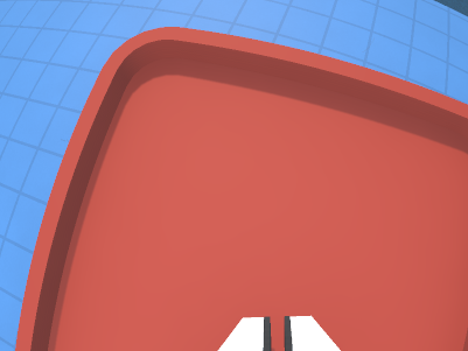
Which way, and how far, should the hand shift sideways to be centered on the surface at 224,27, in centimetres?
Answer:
2.3 centimetres left.
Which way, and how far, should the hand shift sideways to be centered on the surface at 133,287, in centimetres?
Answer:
5.1 centimetres left.
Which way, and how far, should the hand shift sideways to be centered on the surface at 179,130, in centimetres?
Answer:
3.7 centimetres left.
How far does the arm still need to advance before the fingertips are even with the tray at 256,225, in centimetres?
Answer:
3.0 centimetres.
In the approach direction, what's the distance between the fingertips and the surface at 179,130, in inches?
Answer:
2.0 inches.
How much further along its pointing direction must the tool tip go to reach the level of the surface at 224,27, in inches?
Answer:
3.4 inches.
